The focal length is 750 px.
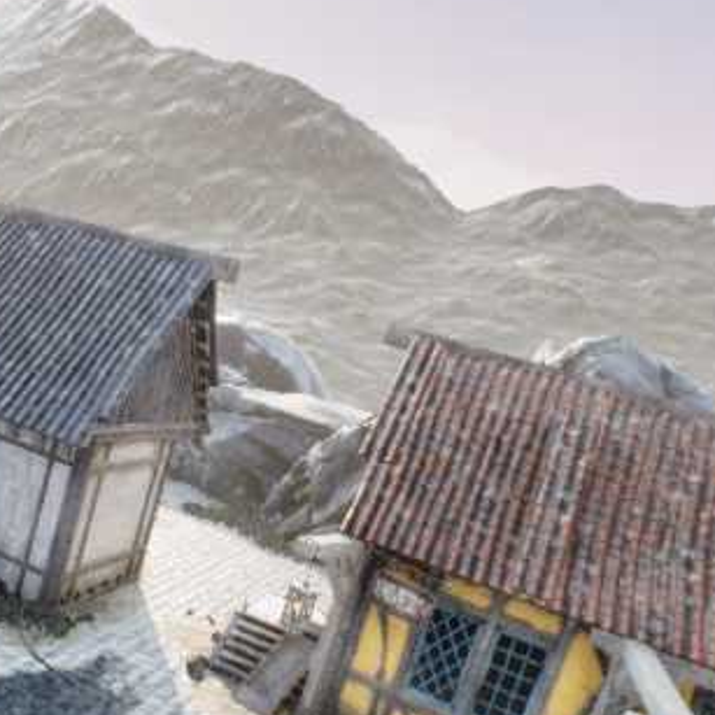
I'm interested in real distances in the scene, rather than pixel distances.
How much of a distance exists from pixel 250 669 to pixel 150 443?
13.7 ft

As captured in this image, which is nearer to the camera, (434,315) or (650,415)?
(650,415)

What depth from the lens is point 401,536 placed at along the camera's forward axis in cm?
970

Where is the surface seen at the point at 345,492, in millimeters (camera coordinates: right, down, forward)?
(-378, 3588, 19397)

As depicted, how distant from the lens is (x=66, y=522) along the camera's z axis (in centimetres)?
1058

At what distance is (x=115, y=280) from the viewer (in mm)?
11754

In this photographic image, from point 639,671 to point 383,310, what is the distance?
71.7 metres

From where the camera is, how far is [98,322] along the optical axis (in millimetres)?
11179

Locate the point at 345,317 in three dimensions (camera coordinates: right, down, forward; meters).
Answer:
(-1.55, -3.40, 72.32)

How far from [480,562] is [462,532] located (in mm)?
476

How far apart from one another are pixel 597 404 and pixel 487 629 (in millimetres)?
3710

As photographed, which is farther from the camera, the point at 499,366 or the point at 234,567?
the point at 234,567

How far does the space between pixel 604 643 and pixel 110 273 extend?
8855 millimetres

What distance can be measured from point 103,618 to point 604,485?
25.5 ft

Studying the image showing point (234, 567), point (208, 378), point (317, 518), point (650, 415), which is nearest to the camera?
point (650, 415)

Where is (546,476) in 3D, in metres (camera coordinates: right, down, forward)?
(2.45, 1.65, 10.46)

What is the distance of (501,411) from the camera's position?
11.3m

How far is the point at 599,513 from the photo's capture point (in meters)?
10.4

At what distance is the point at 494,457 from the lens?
10793 mm

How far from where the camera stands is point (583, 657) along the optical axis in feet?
31.2

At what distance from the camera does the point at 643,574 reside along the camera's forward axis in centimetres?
976

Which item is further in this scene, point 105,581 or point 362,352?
point 362,352

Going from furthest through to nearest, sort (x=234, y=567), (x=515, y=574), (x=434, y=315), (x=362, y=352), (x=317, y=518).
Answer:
(x=434, y=315)
(x=362, y=352)
(x=317, y=518)
(x=234, y=567)
(x=515, y=574)
